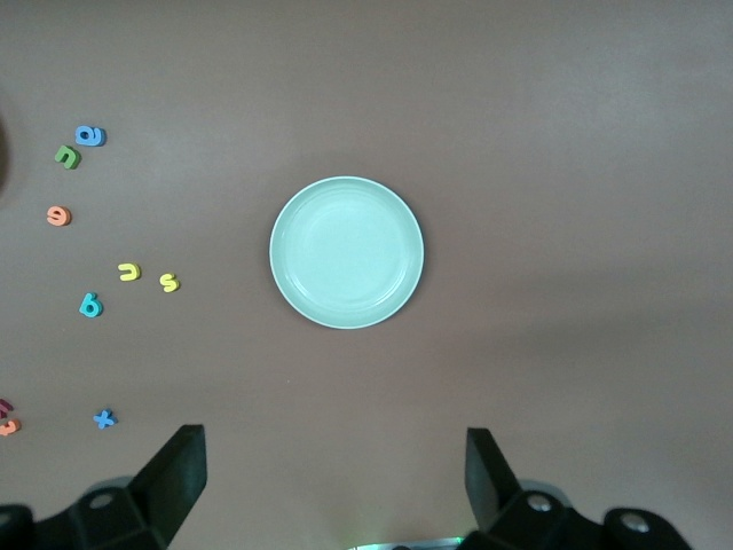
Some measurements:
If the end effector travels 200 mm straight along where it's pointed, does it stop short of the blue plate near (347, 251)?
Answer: yes
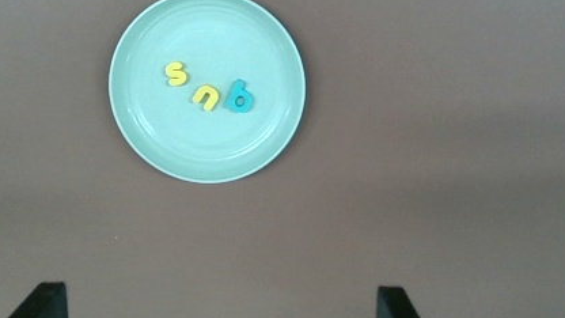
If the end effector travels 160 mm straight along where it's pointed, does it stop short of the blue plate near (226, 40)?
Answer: yes
